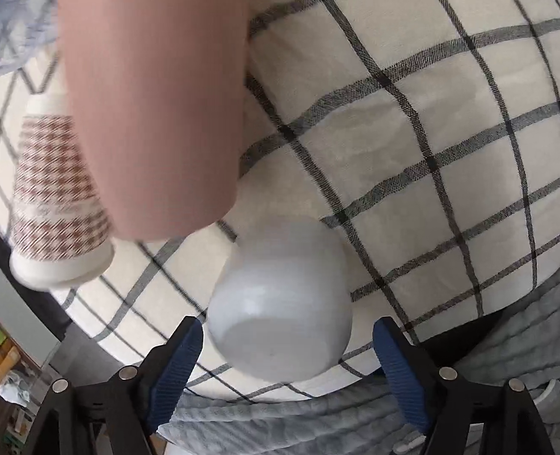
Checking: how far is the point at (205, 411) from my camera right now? 0.228 m.
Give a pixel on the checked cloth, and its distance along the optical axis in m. (440, 132), 0.108 m
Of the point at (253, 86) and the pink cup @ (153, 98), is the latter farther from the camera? No.
